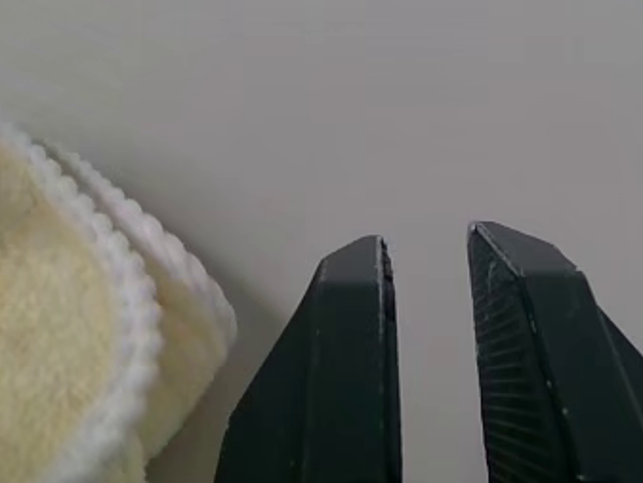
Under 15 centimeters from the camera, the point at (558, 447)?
yes

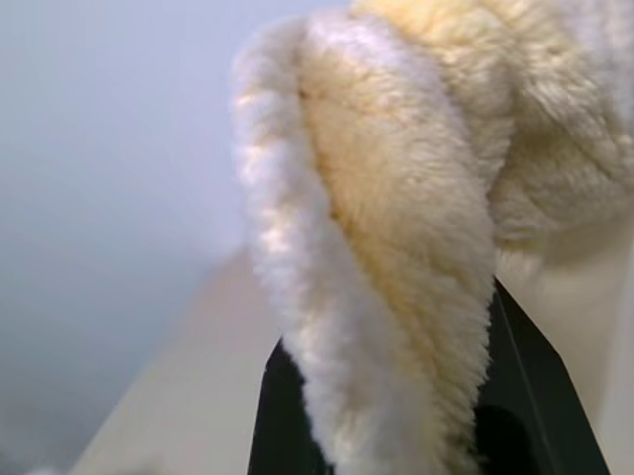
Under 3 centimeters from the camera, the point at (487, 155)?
no

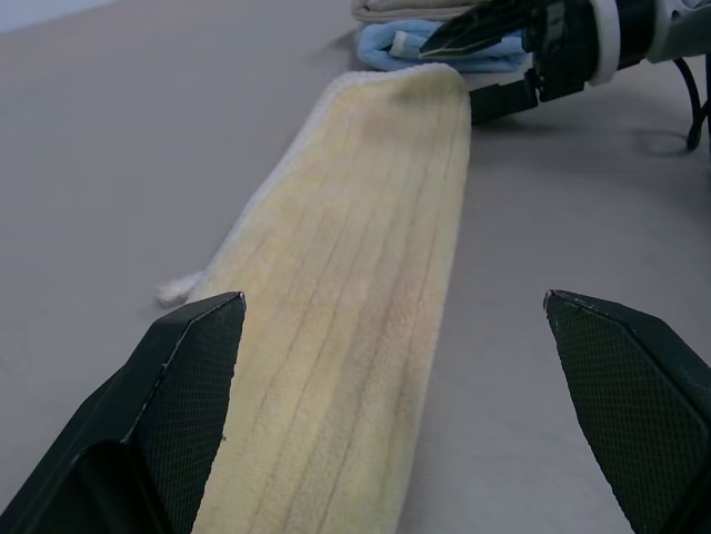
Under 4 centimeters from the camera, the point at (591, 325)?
no

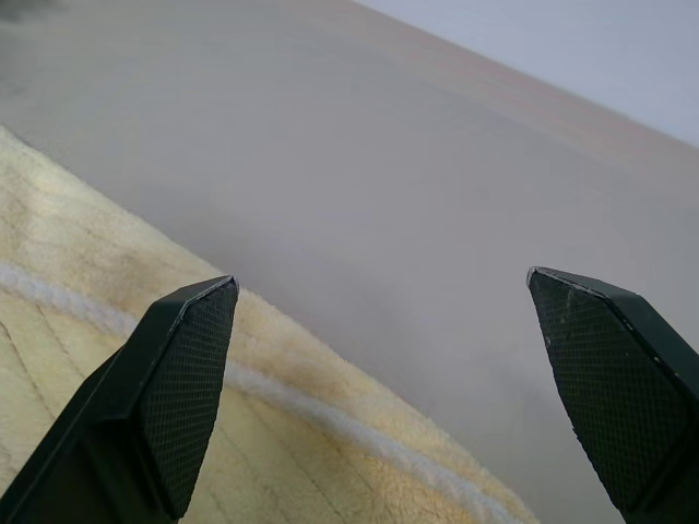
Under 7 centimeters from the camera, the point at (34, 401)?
no

